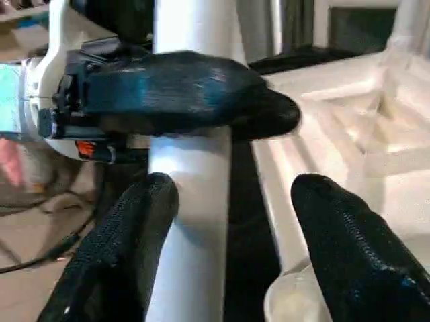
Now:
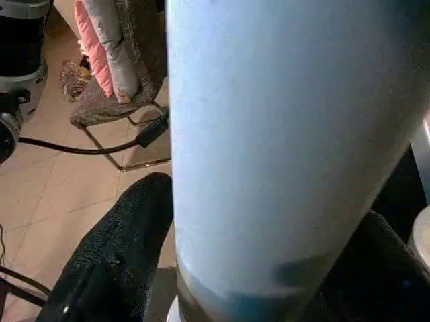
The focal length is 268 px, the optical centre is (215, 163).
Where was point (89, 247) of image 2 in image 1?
on the gripper
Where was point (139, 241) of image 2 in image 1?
on the gripper
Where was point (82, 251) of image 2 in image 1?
on the gripper
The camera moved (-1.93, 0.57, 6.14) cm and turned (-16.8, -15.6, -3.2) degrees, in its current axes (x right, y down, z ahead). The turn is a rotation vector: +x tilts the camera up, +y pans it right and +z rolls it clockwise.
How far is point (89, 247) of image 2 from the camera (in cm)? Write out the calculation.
In image 1: it moves with the camera, so can't triangulate
Depth by eye ≈ 6.7 cm
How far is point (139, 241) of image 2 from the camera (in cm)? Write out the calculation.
In image 1: it moves with the camera, so can't triangulate
Depth by eye ≈ 7.2 cm
